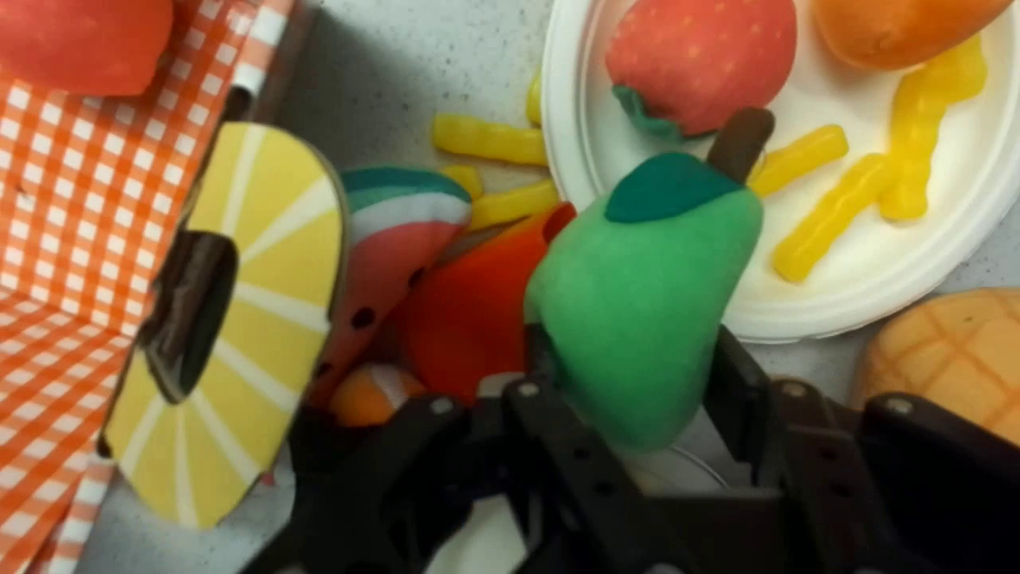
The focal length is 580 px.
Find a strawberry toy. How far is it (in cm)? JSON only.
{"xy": [705, 55], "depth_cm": 15.3}
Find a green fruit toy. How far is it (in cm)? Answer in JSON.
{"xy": [645, 296], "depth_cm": 13.9}
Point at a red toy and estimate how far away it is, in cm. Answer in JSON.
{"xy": [478, 312], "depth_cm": 17.7}
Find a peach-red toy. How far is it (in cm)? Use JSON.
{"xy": [80, 39], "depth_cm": 14.7}
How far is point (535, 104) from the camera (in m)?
0.198
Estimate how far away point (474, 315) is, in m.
0.178
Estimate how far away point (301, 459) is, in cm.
19.4
